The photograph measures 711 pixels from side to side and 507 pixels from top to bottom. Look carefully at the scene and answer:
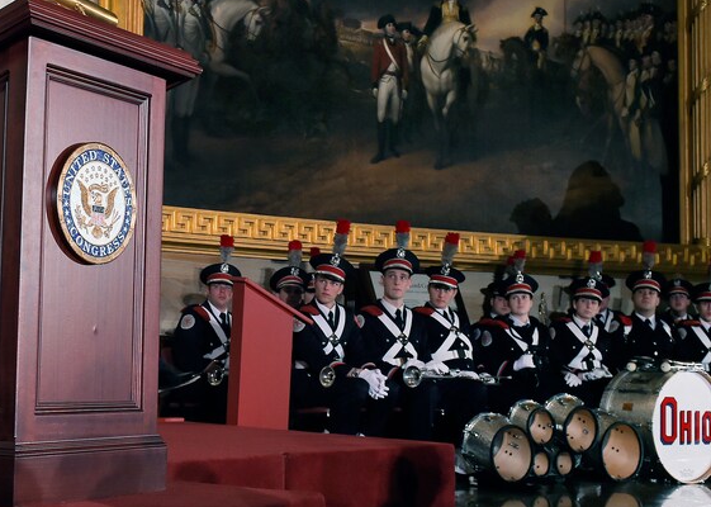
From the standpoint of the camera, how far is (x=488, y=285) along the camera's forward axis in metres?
10.6

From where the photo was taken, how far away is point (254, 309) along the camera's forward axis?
6433 millimetres

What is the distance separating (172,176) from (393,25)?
2.64 meters

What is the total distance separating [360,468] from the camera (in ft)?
15.0

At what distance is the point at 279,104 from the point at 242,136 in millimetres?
471

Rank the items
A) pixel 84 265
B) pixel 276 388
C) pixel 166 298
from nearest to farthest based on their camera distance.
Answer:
pixel 84 265
pixel 276 388
pixel 166 298

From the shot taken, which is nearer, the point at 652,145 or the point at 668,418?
the point at 668,418

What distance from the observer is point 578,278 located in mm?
10912

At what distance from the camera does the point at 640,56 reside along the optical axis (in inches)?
467

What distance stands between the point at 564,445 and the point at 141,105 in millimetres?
5180

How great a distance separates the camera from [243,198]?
935 centimetres

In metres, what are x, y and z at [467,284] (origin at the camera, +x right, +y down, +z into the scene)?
(0.99, 0.28, 10.64)

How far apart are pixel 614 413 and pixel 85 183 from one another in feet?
18.9

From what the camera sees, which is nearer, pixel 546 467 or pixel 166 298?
pixel 546 467

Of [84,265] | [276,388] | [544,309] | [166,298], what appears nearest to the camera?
[84,265]

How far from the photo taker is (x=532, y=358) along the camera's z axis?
9.40m

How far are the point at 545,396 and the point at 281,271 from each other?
2224mm

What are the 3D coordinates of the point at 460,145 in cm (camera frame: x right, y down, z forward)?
(94, -97, 1069)

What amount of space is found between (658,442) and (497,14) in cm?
488

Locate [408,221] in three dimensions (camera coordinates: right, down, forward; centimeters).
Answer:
(46, -28, 1028)

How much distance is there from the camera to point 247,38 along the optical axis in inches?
375

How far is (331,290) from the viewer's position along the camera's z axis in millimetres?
8560
